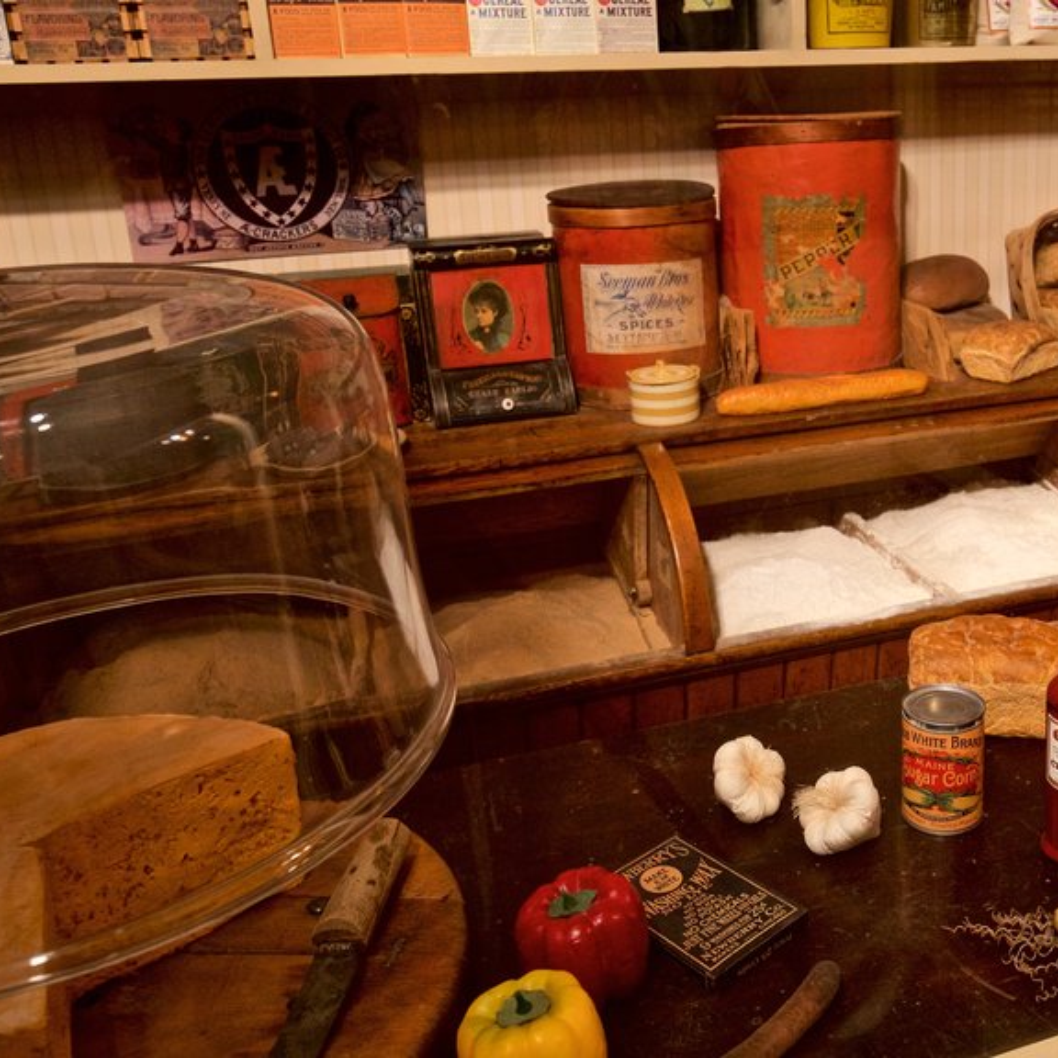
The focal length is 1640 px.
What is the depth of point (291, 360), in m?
1.123
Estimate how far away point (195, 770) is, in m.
1.048
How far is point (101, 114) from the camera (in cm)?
175.9
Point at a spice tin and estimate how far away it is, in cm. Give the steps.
Pixel: (814, 237)
Endpoints: (796, 116), (831, 373)
Size in the image = sqrt((831 - 796)^2 + (373 - 116)^2) = 259 px
Real size ≈ 29.2 cm
Depth = focal length * real size / size in the image = 1640 * 29.2 / 259 = 184.9 cm
